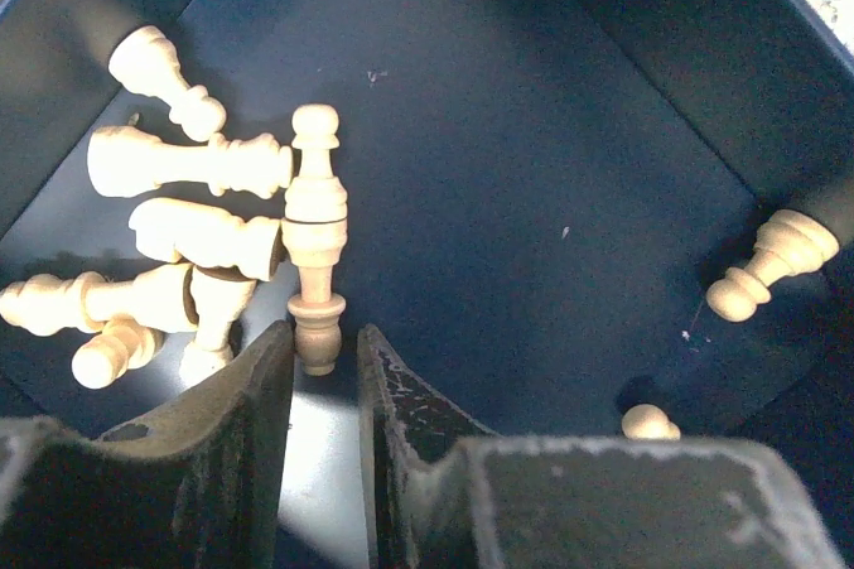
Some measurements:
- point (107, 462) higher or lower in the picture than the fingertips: lower
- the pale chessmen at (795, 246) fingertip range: 11.4 cm
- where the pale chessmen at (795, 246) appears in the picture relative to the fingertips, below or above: above
